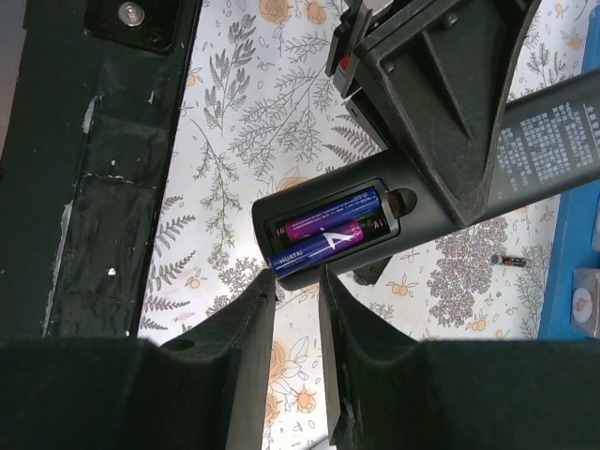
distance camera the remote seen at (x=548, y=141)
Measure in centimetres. The remote seen at (x=548, y=141) sits about 15.6 cm away.
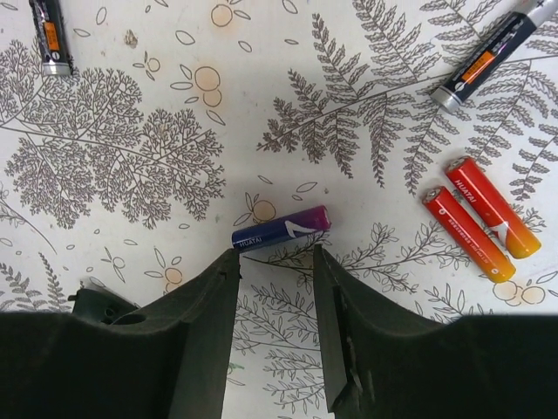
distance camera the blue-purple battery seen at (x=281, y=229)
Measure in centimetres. The blue-purple battery seen at (x=281, y=229) sits about 14.4 cm away.
